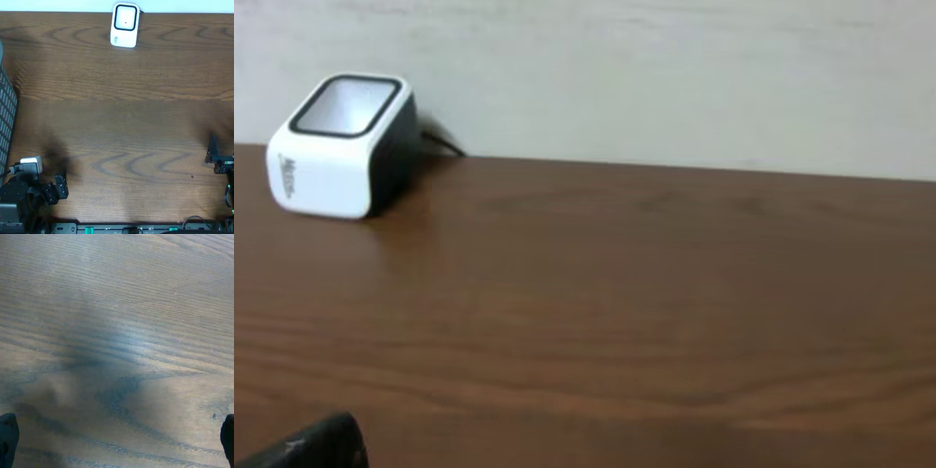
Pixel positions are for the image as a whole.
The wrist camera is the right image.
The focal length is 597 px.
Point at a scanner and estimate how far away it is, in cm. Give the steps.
Pixel: (343, 149)
Edge pixels: (268, 146), (419, 146)
Apparent size = 419 - 268 = 151 px
Real size ≈ 12.1 cm
Depth = focal length · real size / apparent size = 597 · 12.1 / 151 = 47.8 cm
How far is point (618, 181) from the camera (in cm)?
58.3
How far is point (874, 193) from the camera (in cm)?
59.2
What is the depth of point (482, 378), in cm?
34.2
